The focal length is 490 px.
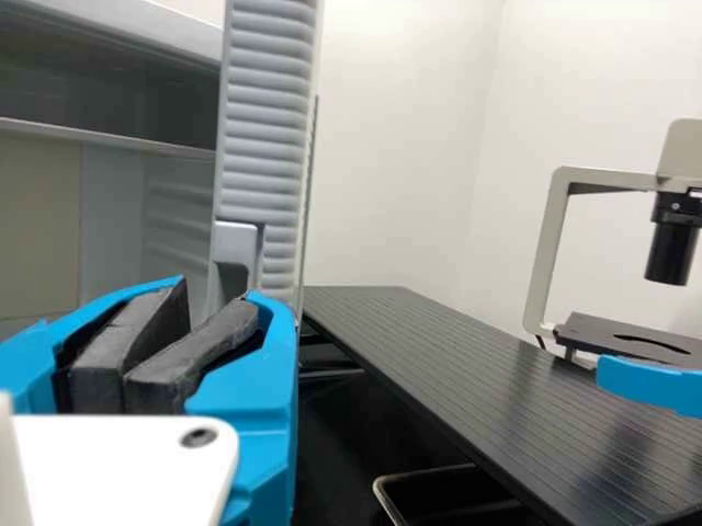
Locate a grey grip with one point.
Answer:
(237, 243)

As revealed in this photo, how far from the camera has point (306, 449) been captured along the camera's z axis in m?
0.52

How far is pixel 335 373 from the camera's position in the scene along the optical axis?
28.20 inches

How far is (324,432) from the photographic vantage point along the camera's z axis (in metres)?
0.56

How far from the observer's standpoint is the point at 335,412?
60.7cm

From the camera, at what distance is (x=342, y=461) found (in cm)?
51.0

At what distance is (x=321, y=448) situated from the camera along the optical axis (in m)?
0.53

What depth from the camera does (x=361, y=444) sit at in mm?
546

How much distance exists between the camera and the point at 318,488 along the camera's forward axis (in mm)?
462
